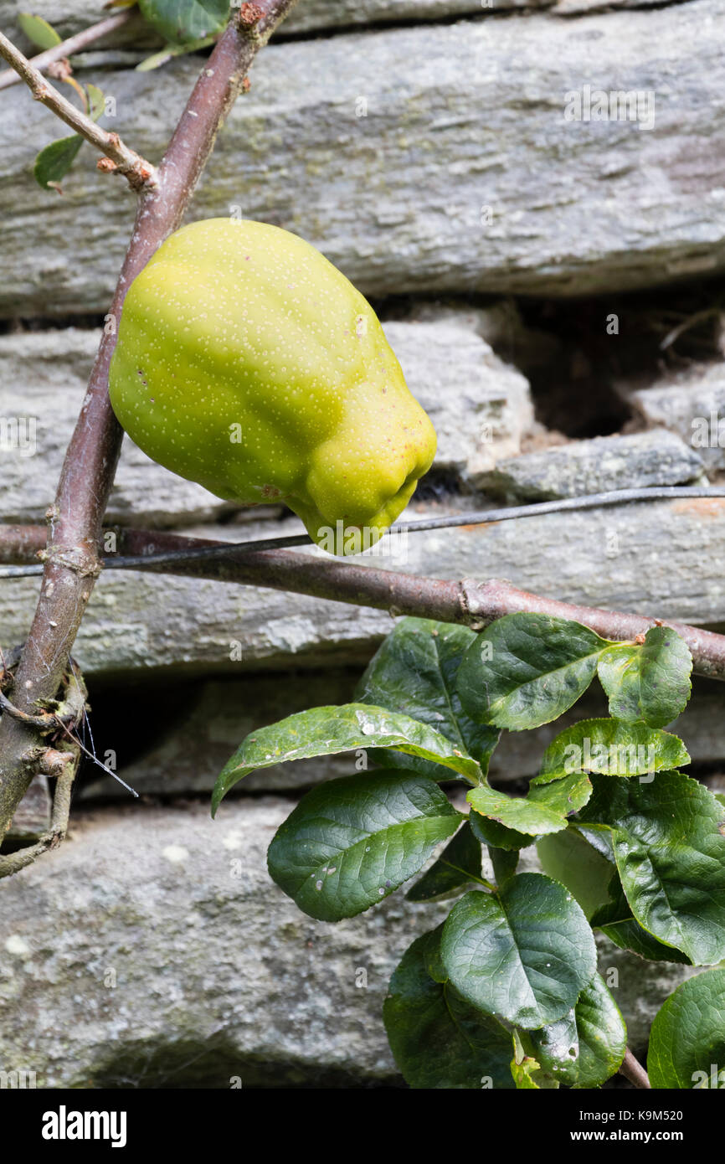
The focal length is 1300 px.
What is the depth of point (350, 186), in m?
0.38
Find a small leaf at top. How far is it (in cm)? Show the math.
Location: (336, 740)
Endpoints: (235, 752), (470, 757)
Size in the image = sqrt((470 - 235)**2 + (757 - 752)**2) = 235 px
True size ~ 5.0 cm
Depth = focal length * true size / size in the image = 1300 * 5.0 / 235 = 27.7 cm
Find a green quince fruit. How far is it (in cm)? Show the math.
Location: (268, 382)
Endpoints: (149, 263), (400, 510)
Size in the image = sqrt((400 - 149)**2 + (510 - 263)**2) = 352 px
True size ~ 7.2 cm
Depth = focal length * true size / size in the image = 1300 * 7.2 / 352 = 26.6 cm
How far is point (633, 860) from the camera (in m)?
0.28
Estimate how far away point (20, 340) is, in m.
0.39
